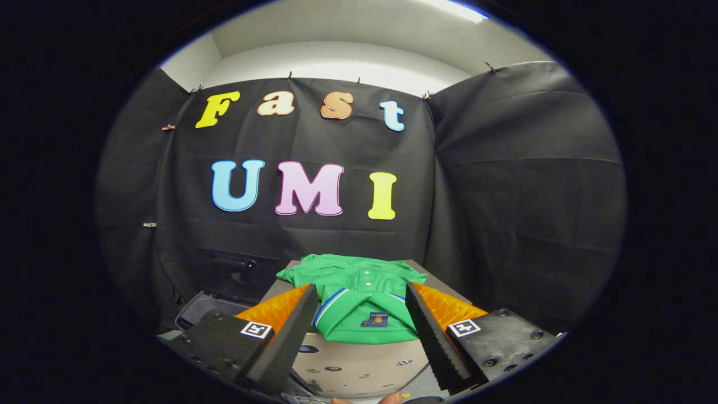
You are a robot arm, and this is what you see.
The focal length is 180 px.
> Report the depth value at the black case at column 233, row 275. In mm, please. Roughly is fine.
about 463 millimetres
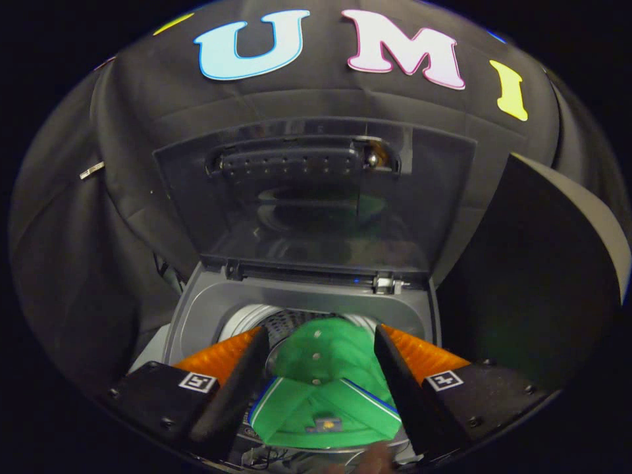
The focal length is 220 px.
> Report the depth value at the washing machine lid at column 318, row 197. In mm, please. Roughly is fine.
about 214 millimetres
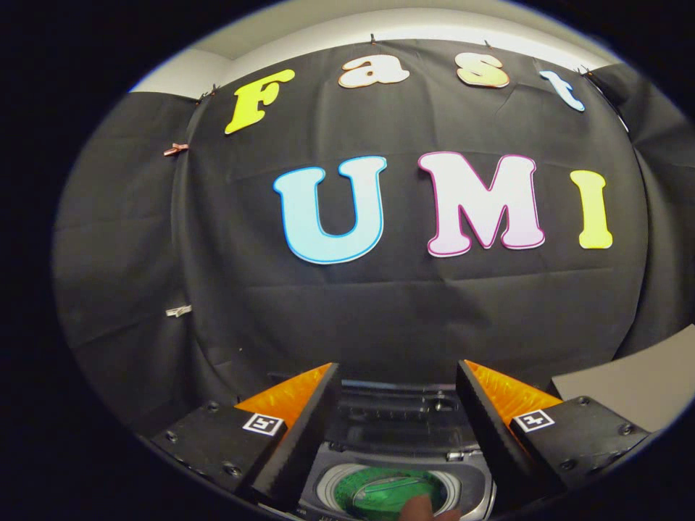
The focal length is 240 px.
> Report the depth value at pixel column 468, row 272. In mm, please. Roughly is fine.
about 574 millimetres
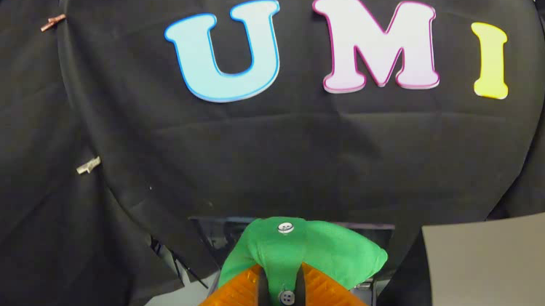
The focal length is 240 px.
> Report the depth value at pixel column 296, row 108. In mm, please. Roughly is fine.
about 660 millimetres
